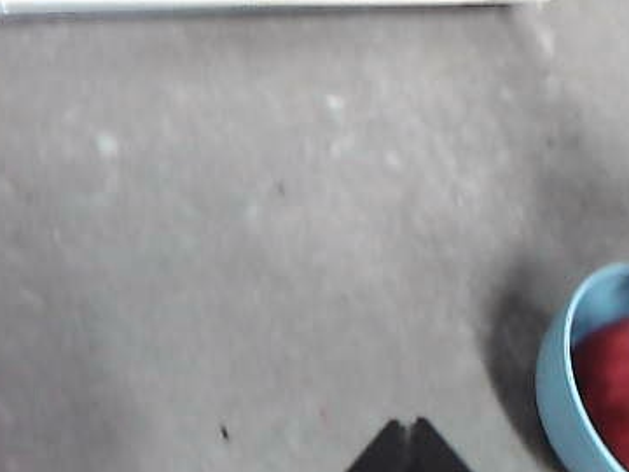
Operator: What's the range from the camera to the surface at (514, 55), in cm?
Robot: 52.0 cm.
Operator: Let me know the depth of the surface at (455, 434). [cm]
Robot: The depth is 36.4 cm.
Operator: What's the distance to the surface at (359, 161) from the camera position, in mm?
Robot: 422 mm.
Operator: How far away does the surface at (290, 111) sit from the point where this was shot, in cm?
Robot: Approximately 42.1 cm.
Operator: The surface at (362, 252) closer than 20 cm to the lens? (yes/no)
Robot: no
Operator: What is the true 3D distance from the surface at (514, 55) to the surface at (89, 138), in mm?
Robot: Estimated: 288 mm.
